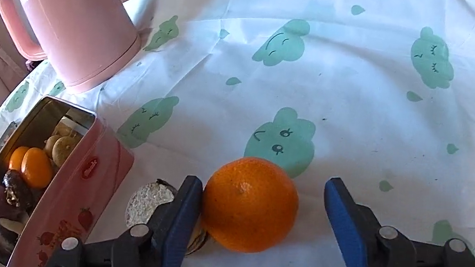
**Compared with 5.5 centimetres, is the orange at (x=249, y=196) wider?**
No

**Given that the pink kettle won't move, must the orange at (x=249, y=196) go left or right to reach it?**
left

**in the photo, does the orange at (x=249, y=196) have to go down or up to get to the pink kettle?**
up

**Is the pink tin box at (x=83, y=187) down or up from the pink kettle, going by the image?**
down

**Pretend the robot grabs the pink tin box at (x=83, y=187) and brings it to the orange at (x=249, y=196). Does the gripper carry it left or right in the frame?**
right

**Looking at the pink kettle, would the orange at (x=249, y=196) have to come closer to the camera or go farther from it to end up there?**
farther

